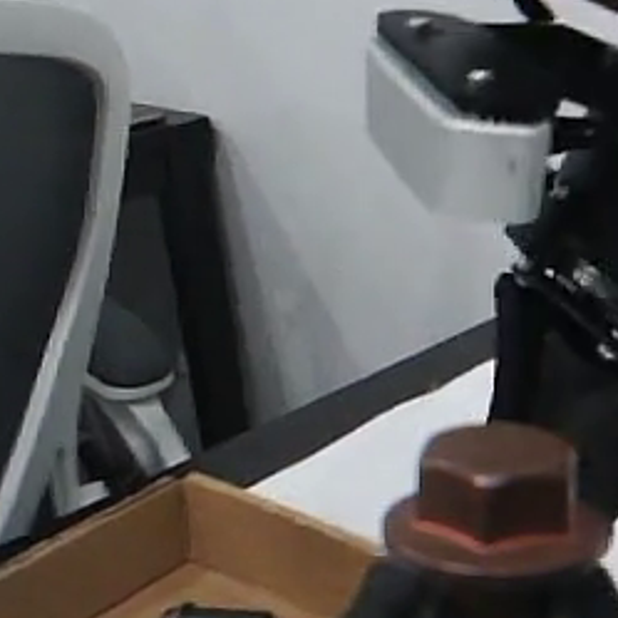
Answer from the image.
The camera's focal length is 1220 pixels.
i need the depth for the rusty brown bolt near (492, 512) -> Maybe 10.1cm.
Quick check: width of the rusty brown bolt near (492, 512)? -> Approximately 1.6cm.
